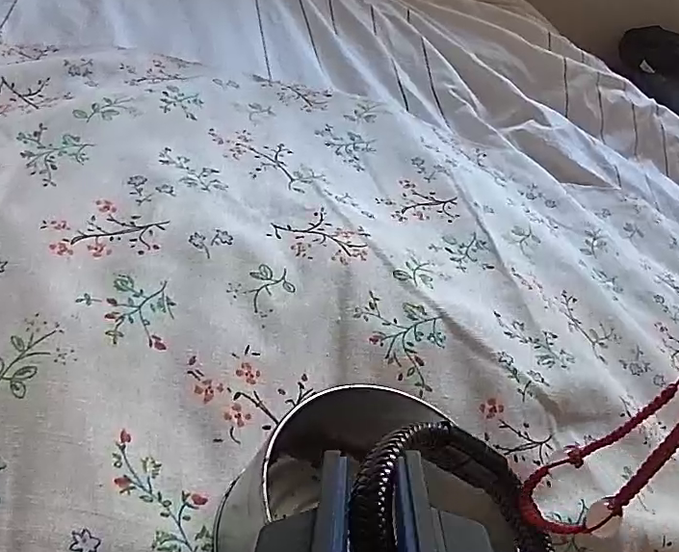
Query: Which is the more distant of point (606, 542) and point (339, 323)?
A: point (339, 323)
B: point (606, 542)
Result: A: point (339, 323)
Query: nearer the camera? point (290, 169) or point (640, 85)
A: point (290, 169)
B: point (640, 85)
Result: A: point (290, 169)
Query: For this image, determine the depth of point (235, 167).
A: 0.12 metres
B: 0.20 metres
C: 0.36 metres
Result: C: 0.36 metres
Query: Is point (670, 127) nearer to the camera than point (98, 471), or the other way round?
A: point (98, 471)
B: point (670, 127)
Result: A: point (98, 471)
